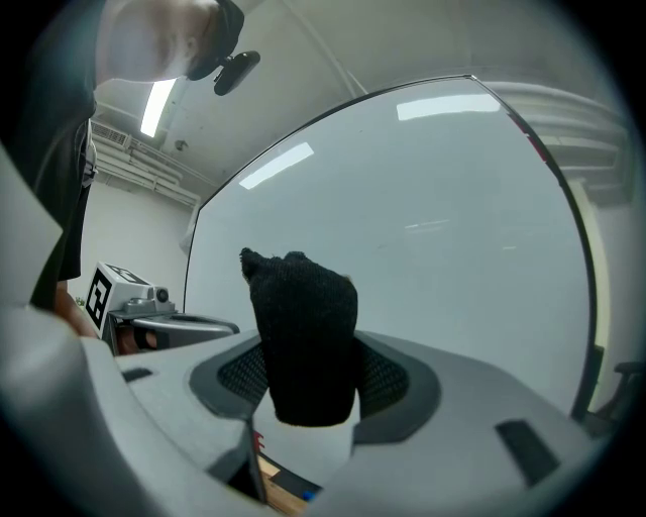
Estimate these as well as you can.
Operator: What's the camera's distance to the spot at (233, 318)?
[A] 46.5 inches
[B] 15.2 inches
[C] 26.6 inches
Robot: B
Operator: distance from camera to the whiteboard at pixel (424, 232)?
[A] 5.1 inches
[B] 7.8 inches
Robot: B
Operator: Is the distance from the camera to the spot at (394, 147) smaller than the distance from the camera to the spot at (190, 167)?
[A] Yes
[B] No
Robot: A
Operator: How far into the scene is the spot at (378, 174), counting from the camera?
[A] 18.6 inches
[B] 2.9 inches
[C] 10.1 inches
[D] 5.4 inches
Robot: C
